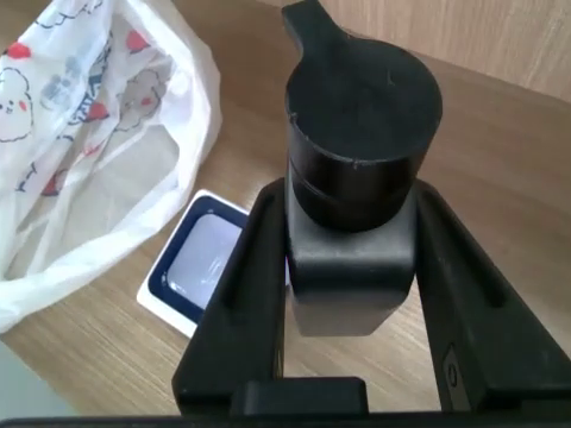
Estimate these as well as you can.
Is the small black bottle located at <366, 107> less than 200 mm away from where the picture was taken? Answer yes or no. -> Yes
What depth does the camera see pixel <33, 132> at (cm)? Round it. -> ~42 cm
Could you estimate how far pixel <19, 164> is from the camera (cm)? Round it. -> ~41 cm
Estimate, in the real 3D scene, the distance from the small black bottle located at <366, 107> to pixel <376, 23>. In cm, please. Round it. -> ~40 cm
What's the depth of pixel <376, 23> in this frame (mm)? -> ~418 mm
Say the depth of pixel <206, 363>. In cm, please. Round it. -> ~7 cm
